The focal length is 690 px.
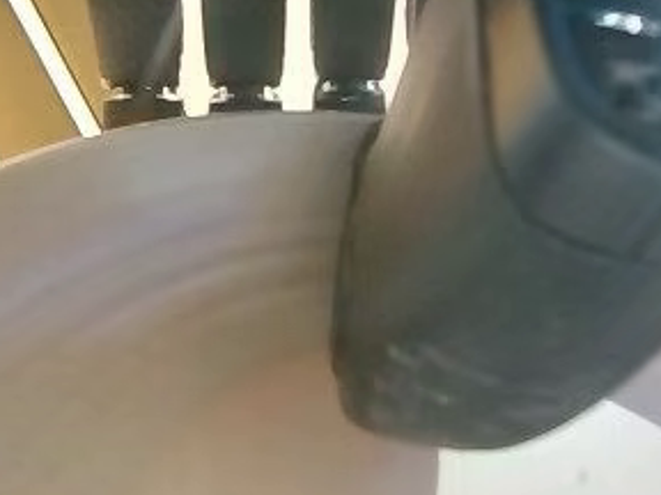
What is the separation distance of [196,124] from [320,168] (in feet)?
0.057

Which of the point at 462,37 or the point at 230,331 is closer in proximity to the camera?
the point at 462,37

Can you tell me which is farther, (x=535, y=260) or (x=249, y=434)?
(x=249, y=434)

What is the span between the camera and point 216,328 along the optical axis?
0.325 ft

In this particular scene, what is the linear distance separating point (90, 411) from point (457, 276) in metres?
0.055

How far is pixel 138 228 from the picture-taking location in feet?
0.300

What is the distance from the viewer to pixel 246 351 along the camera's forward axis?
0.101 metres

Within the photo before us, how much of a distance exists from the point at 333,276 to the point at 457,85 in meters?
0.041

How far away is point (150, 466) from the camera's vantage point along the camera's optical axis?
99 millimetres

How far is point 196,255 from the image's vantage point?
0.311 ft

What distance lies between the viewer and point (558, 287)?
0.210ft

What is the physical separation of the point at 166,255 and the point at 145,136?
1.6cm

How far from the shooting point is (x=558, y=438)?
107 millimetres

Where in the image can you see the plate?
(24, 452)

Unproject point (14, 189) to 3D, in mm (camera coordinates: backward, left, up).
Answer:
(-86, 39, 7)

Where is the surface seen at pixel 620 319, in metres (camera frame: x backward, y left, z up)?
(-0.066, -0.027, -0.006)

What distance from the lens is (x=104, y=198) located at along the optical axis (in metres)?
0.090

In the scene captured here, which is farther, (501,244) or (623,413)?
(623,413)
